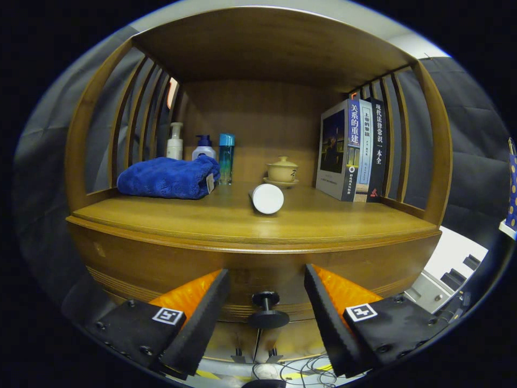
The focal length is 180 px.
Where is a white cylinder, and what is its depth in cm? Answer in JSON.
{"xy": [266, 195], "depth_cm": 22.1}
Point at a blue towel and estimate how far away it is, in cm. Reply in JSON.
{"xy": [161, 177], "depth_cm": 26.1}
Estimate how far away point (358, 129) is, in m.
0.306
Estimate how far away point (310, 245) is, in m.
0.154
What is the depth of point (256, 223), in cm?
19.5
